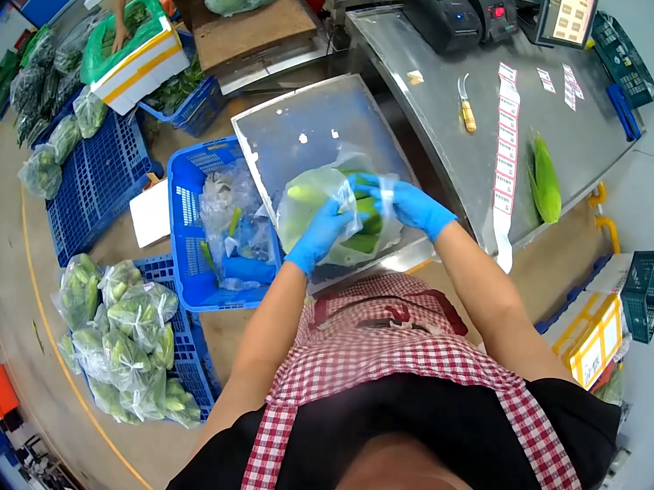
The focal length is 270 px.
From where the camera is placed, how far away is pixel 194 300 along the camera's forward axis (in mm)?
1087

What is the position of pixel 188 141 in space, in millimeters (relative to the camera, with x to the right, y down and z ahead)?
(-889, -653, 1465)

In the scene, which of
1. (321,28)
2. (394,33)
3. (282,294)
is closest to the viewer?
(282,294)

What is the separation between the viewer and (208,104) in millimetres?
1195

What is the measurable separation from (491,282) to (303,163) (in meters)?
0.606

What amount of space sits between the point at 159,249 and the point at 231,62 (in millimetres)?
1075

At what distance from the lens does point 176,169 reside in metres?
1.039

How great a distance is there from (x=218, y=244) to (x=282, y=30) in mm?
1000

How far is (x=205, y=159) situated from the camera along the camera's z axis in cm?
119.6

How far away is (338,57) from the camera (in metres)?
0.903

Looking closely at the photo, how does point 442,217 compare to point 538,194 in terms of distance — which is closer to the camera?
point 442,217

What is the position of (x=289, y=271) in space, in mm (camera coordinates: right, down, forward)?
(-60, 42, 420)

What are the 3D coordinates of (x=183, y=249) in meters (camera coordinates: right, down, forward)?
(-0.618, 0.022, 1.046)

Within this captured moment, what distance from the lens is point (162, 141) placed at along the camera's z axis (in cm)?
135.9

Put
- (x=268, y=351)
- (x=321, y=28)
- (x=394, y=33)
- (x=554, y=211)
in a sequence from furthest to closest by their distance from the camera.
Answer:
(x=321, y=28)
(x=394, y=33)
(x=554, y=211)
(x=268, y=351)

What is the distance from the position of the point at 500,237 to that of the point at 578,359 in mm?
1184

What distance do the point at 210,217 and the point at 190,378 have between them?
876 millimetres

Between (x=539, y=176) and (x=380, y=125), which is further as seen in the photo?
(x=380, y=125)

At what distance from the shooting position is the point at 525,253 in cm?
131.8

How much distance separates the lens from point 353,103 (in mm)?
781

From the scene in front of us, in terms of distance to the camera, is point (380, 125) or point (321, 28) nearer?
point (380, 125)

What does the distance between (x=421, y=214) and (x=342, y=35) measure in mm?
805

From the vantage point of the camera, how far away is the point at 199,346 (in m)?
1.291
